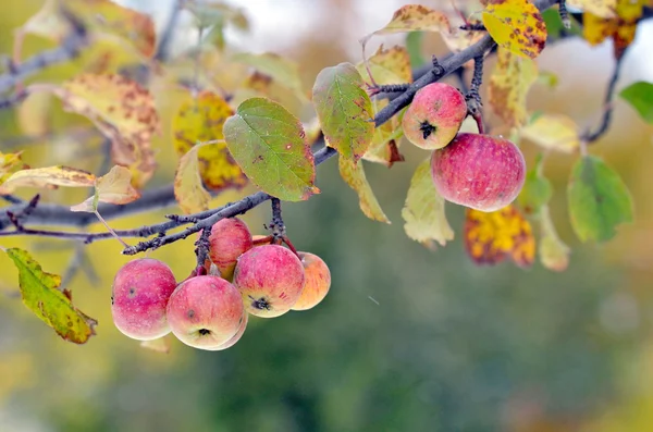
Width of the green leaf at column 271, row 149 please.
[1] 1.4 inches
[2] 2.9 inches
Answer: [1] 1.4 inches
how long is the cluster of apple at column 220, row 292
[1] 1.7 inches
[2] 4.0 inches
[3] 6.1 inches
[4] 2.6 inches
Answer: [2] 4.0 inches
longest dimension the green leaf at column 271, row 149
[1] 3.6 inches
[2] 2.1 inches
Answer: [2] 2.1 inches
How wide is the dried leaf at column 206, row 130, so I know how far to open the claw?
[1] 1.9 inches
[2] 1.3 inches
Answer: [1] 1.9 inches
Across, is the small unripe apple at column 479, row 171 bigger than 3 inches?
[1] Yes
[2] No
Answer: [2] No
